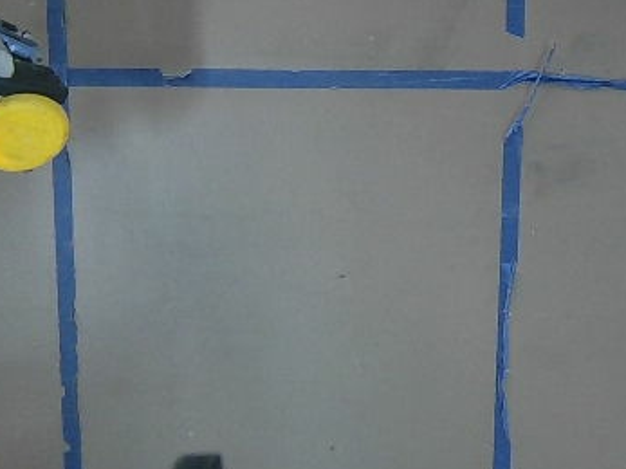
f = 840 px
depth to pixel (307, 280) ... 468 millimetres
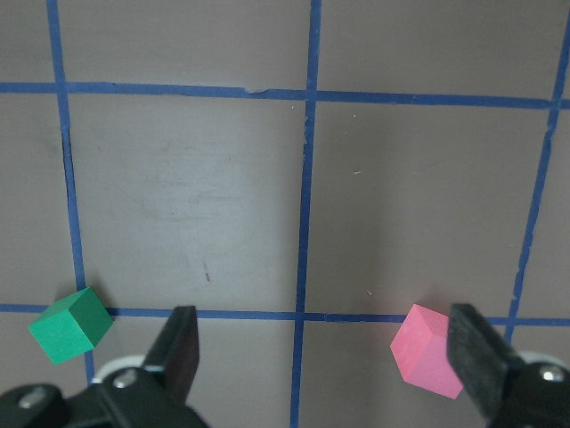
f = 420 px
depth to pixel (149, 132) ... 410 millimetres
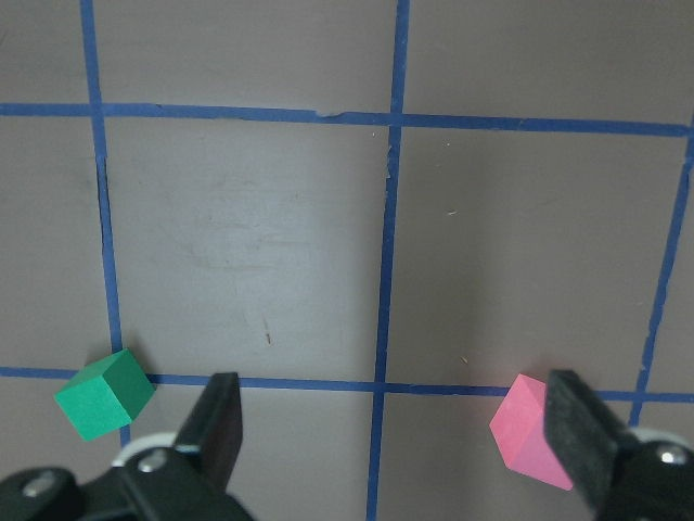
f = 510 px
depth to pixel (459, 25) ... 385 millimetres
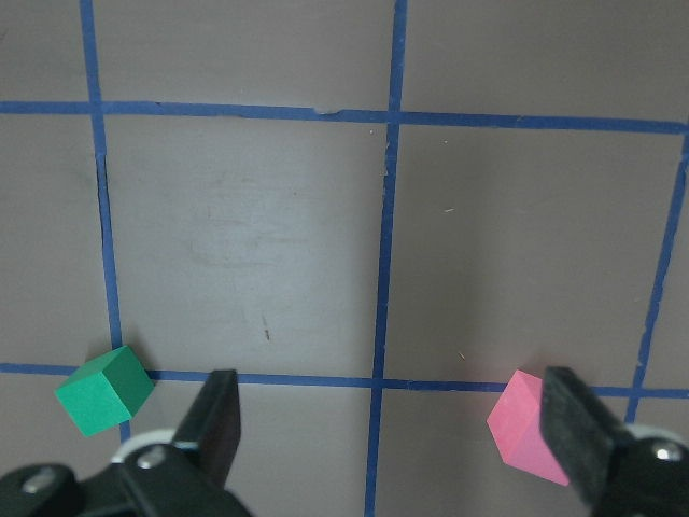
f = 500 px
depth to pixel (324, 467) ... 494 millimetres
